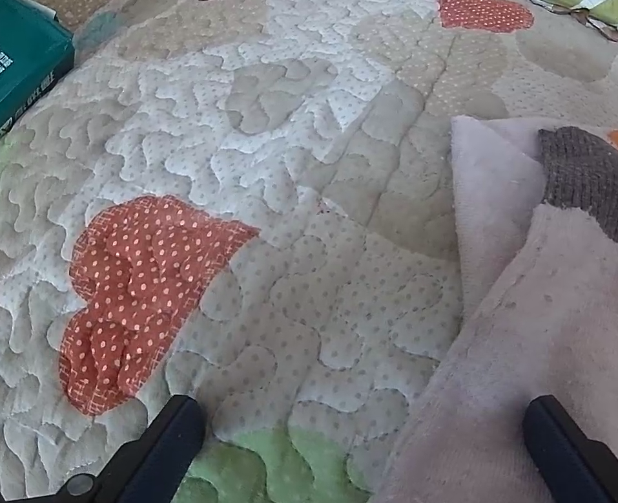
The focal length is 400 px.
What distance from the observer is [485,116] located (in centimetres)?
18.9

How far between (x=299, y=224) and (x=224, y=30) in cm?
18.3

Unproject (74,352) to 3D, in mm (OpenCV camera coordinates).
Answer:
(-90, 35, 129)

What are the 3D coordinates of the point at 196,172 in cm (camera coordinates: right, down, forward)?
(-5.1, -3.6, 17.4)

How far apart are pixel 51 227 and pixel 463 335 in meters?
0.182

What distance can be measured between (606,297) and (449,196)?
0.254 ft

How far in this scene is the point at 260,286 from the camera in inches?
5.35

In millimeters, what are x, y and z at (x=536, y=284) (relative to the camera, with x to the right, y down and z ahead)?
(76, 10, 117)

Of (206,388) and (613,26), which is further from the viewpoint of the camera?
(613,26)

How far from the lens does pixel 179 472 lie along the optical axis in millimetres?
90

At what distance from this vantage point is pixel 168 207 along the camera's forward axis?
0.537ft

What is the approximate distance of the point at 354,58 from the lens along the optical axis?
0.704 feet

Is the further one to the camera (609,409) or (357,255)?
(357,255)

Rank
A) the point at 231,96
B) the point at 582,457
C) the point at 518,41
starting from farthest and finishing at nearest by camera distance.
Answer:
the point at 518,41
the point at 231,96
the point at 582,457

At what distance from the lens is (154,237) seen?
0.508 feet

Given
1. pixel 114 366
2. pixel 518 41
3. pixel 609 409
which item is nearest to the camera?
pixel 609 409

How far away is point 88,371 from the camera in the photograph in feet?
0.407

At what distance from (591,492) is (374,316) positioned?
8.8cm

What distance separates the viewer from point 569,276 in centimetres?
11.7

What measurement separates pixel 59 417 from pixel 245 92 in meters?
0.178

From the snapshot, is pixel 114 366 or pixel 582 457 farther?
pixel 114 366

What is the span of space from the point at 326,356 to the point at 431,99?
0.148 meters

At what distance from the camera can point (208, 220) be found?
15.6 centimetres
